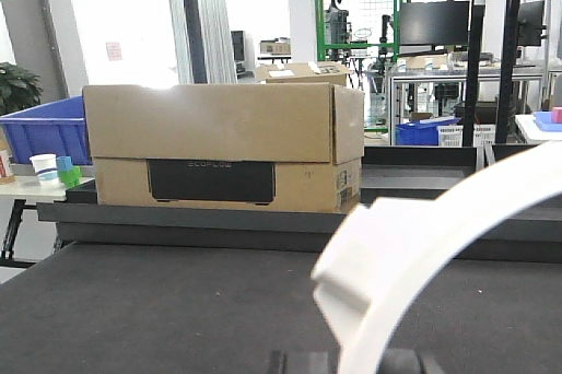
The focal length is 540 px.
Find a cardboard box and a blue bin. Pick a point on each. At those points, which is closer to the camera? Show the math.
Cardboard box: at (252, 147), depth ≈ 93.9 cm
Blue bin: at (51, 127), depth ≈ 159.1 cm
Comparison: 93.9 < 159.1
Answer: cardboard box
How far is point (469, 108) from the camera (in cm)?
176.9
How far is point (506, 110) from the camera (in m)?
1.75
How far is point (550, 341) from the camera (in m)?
0.68
